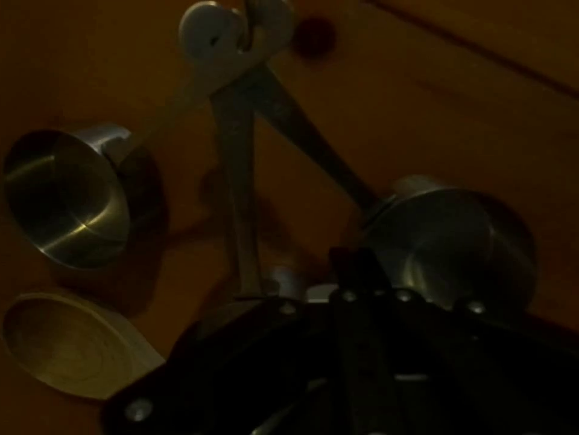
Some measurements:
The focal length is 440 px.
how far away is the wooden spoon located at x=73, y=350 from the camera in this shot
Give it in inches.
Maybe 9.1 inches.
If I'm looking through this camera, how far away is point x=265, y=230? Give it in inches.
Close to 8.2 inches.
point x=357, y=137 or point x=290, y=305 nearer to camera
That would be point x=290, y=305.
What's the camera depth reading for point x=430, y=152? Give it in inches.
Somewhere near 7.6 inches.
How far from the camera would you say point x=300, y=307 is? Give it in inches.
Roughly 4.8 inches from the viewpoint.
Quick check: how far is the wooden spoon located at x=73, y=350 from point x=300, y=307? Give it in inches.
The distance is about 6.6 inches.
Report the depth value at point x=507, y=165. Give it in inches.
Roughly 7.6 inches.
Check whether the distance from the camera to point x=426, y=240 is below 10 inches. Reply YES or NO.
YES
